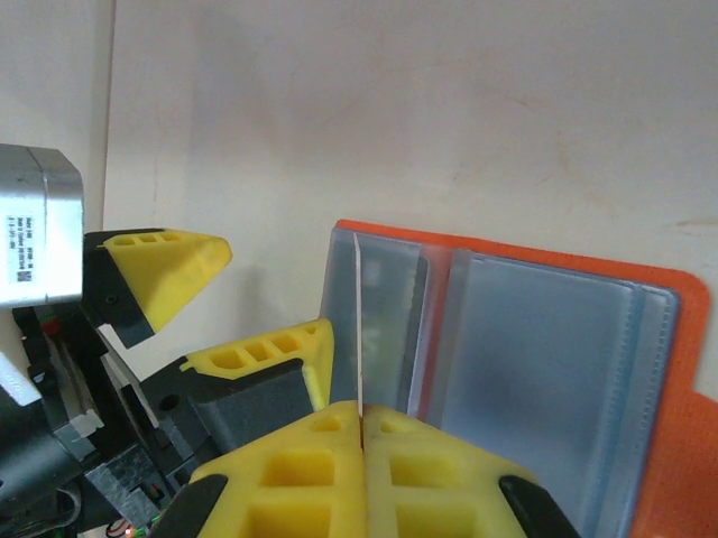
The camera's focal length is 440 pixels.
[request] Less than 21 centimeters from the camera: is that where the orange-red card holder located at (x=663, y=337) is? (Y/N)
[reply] Y.
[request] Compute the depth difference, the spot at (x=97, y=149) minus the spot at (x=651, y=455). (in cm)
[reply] 48.7
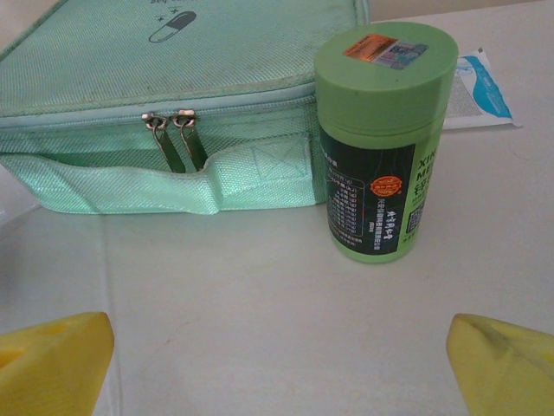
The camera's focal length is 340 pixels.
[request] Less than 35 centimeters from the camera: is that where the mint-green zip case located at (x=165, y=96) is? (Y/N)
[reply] Y.
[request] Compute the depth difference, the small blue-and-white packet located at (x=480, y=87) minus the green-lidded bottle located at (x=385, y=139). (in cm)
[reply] 14.1
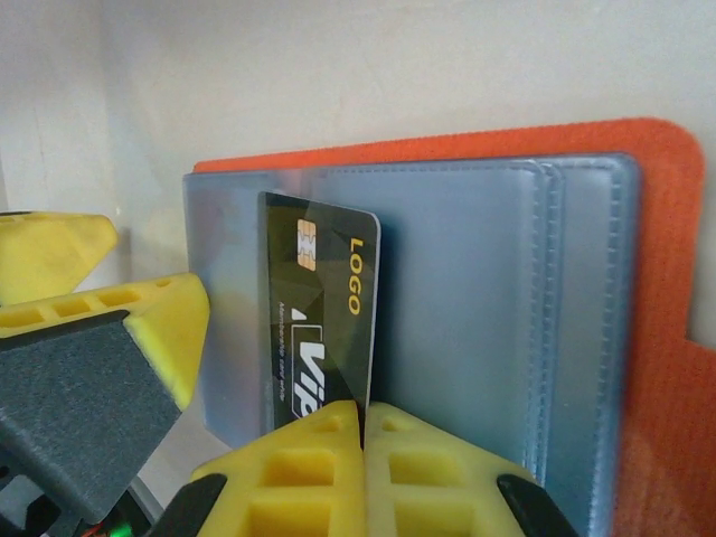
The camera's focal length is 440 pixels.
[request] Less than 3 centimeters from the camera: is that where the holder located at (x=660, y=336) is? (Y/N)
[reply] N.
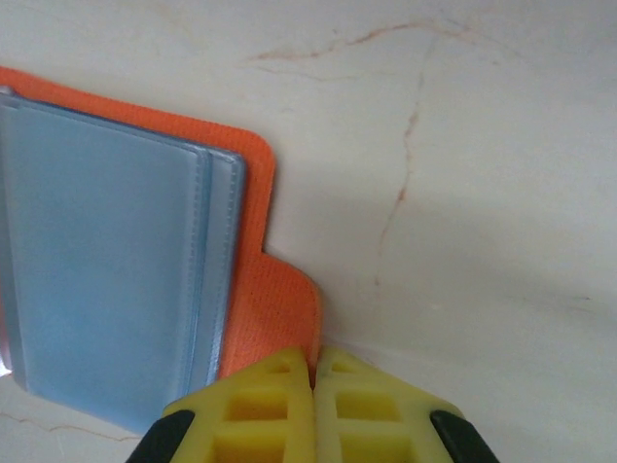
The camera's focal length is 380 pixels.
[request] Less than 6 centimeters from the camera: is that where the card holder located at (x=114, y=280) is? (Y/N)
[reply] N.
